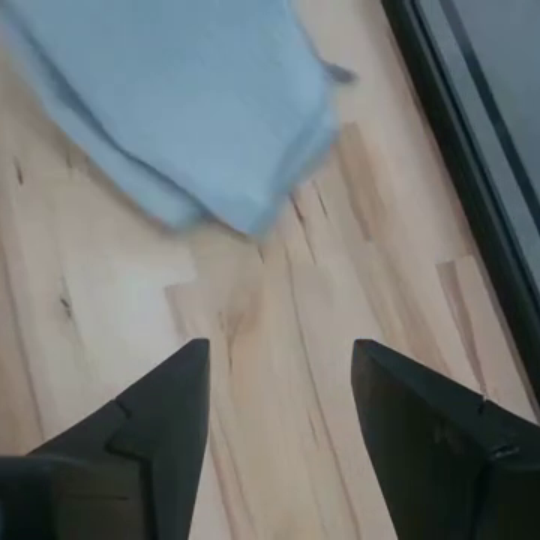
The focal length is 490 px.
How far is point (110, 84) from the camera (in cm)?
29.4
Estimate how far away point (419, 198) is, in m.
0.362
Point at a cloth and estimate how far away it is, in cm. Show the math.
Location: (182, 83)
Endpoints: (53, 117), (333, 117)
Span in pixels = 333 − 53 = 280 px
Real span ≈ 18.8 cm
Distance = focal length × real span ÷ span in pixels = 490 × 18.8 ÷ 280 = 32.9 cm
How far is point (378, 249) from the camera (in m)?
0.334
